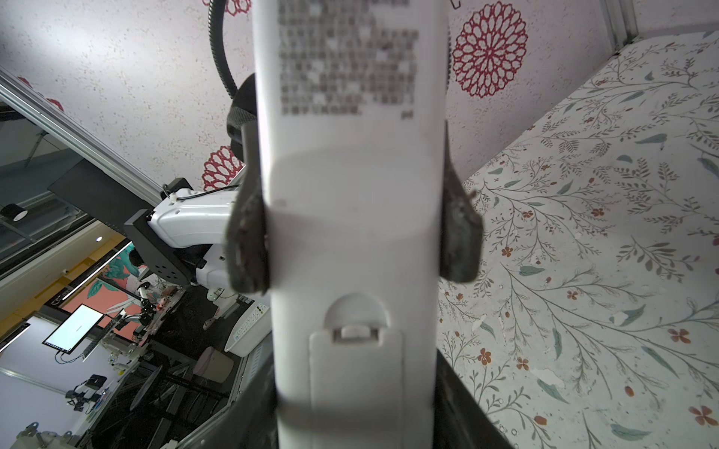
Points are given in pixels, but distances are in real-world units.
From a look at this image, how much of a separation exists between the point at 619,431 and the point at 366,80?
363 millimetres

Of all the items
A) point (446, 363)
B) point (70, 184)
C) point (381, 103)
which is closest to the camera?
point (381, 103)

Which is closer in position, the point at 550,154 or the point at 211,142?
the point at 550,154

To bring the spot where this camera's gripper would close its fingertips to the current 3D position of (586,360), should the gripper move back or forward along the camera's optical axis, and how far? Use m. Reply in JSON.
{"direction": "forward", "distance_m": 0.178}

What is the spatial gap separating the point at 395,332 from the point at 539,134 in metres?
0.629

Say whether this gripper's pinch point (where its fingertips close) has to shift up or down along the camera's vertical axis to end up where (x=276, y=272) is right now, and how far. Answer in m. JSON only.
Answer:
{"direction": "up", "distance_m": 0.038}

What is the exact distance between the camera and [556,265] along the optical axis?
0.352 meters

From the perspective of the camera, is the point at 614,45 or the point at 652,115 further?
the point at 614,45

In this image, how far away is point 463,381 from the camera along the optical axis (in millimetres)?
343

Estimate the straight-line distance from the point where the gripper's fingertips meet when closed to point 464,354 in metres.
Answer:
0.340

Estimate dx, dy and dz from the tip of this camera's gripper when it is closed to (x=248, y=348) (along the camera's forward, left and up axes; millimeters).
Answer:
(722, 351, -347)

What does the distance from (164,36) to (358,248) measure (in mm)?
679

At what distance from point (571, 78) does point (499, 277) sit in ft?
1.789

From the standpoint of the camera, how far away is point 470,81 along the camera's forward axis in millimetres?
590

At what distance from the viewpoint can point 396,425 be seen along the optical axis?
0.227 feet

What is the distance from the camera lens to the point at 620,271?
29.9cm

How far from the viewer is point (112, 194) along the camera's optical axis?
66.7 cm

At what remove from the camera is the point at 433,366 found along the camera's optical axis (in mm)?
70

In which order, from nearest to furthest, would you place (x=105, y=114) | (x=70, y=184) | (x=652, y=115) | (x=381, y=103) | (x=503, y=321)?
(x=381, y=103), (x=503, y=321), (x=652, y=115), (x=105, y=114), (x=70, y=184)

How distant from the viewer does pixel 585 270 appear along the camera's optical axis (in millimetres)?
325

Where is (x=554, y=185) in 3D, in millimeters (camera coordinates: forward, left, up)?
(434, -341, 52)

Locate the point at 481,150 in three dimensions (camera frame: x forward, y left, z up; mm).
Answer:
(665, -330, 165)

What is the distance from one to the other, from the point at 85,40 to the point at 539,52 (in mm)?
962

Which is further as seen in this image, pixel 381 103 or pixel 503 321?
pixel 503 321

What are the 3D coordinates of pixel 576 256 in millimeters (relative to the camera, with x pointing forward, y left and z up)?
(343, -300, -49)

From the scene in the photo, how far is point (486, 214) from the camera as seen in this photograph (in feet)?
1.637

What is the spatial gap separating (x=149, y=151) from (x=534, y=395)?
32.48 inches
